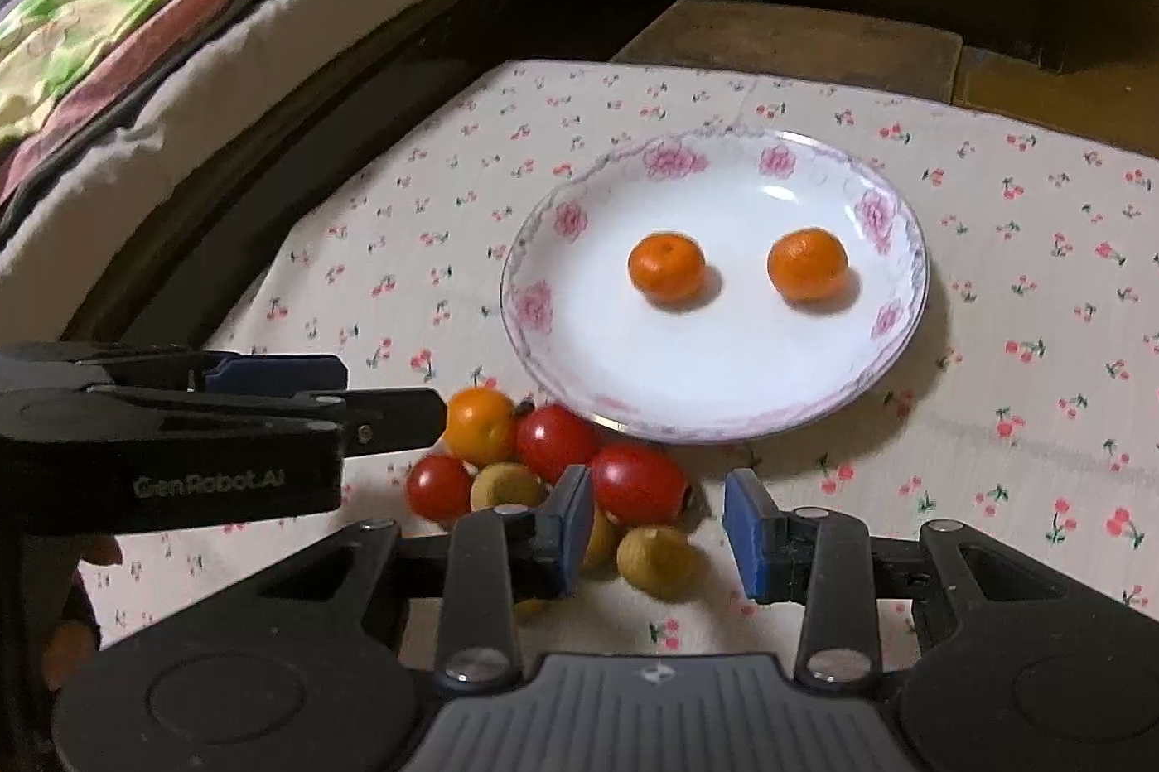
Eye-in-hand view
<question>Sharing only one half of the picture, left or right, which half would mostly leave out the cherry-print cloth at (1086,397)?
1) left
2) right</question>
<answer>1</answer>
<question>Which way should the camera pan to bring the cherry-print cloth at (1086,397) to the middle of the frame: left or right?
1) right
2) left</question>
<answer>1</answer>
